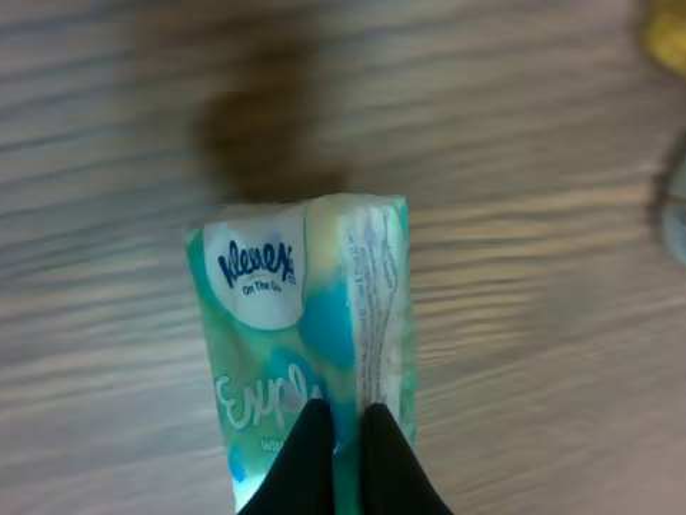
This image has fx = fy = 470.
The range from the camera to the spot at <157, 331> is 155mm.
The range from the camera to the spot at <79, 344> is 151mm.
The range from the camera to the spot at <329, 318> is 92mm.
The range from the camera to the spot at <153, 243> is 140mm.
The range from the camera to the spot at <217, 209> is 138mm.
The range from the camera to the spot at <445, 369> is 192mm.
